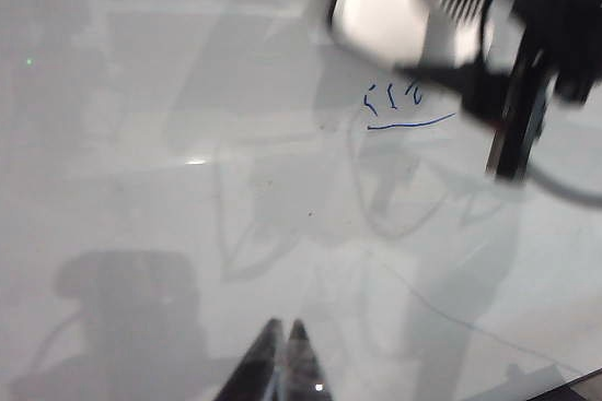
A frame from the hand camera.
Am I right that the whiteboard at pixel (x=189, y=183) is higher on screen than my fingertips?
yes

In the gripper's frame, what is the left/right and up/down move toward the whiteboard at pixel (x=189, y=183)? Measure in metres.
left 0.089 meters / down 0.107 meters

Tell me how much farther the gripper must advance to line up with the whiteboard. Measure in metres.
approximately 0.211 meters

